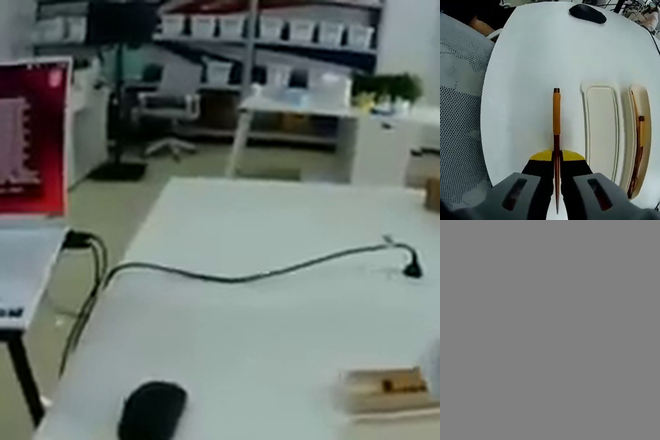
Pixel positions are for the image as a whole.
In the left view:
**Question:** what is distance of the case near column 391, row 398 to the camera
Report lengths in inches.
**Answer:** Roughly 19.6 inches

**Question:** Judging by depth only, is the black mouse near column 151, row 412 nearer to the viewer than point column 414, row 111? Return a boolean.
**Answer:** True

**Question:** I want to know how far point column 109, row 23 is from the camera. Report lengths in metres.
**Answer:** Roughly 4.006 metres

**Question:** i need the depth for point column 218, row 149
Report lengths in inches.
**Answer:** Roughly 214.5 inches

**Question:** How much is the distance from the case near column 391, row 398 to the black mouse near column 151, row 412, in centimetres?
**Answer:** Roughly 27.4 centimetres

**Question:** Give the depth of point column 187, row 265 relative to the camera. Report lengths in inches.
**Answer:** Roughly 33.8 inches

